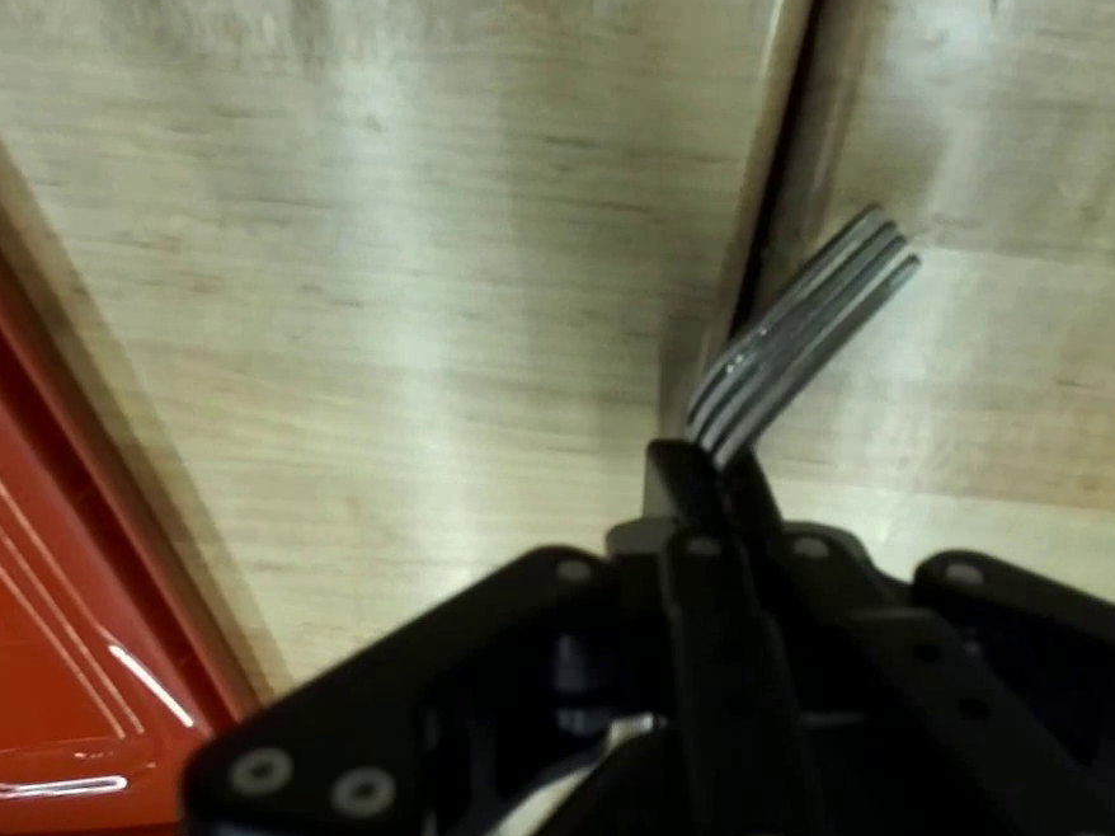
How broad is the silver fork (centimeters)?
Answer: 1.3cm
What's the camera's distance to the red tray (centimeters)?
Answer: 22.1cm
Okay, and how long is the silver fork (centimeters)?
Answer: 4.9cm
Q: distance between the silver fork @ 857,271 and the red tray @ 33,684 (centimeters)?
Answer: 20.5cm
